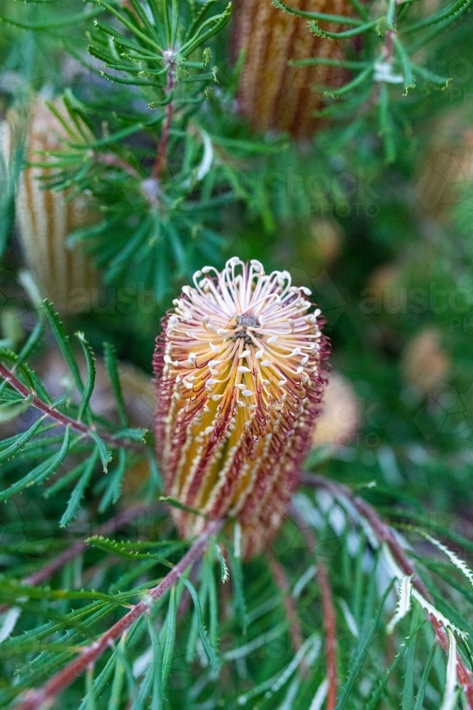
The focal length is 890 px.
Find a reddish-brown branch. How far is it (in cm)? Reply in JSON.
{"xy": [326, 610], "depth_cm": 40.9}
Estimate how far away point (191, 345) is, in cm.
35.9
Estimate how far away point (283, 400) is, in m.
0.351
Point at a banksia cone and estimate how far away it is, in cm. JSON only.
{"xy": [237, 396], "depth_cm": 34.8}
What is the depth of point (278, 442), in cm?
36.7
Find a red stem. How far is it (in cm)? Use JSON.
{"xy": [165, 125], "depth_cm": 40.4}
